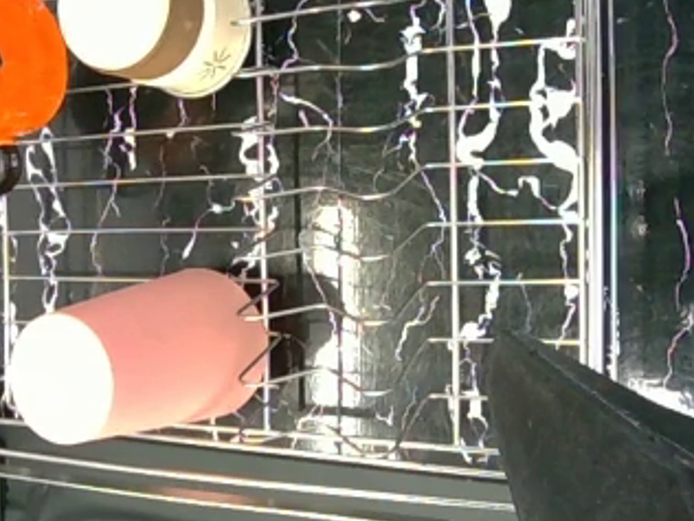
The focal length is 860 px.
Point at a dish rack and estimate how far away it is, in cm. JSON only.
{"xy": [400, 172], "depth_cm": 48.3}
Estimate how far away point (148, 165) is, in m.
0.55
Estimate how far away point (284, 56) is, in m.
0.51
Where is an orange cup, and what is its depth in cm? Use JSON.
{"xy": [14, 100], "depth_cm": 47.4}
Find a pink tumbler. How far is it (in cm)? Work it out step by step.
Pixel: (150, 355)
Edges: (124, 289), (151, 427)
Apparent size = sqrt((151 - 124)**2 + (427 - 289)**2) = 141 px
Physical size ~ 7.0 cm
Depth = focal length * physical size / apparent size = 860 * 7.0 / 141 = 42.7 cm
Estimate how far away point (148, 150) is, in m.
0.55
